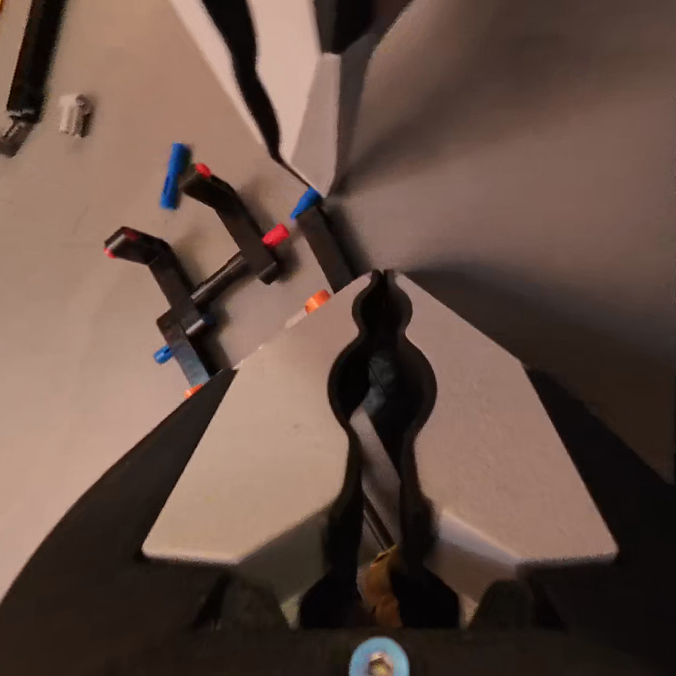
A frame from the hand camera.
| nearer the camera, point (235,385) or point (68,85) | point (235,385) |
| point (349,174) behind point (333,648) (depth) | 0.112 m |
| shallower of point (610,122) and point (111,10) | point (610,122) |
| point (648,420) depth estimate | 0.129 m |
